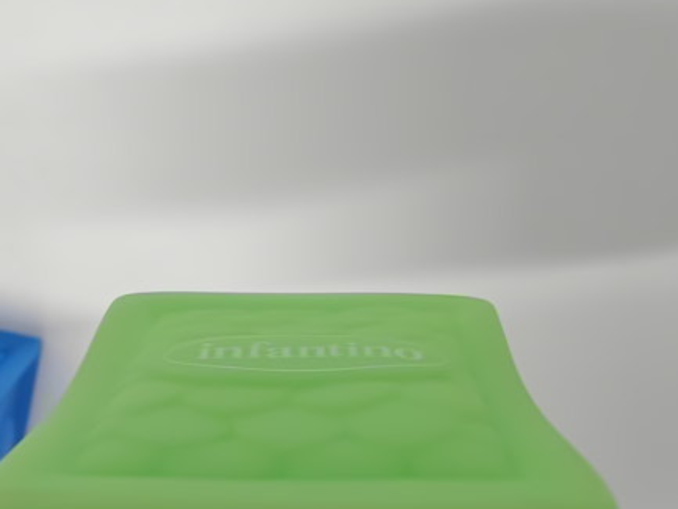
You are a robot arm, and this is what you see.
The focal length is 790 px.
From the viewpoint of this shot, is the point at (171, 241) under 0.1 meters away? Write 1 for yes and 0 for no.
0
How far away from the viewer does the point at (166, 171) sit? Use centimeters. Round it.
24
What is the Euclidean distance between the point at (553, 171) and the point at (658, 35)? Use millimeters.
47
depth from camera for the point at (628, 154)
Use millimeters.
240
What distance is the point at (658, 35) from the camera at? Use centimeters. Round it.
23
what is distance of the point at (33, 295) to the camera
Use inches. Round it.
10
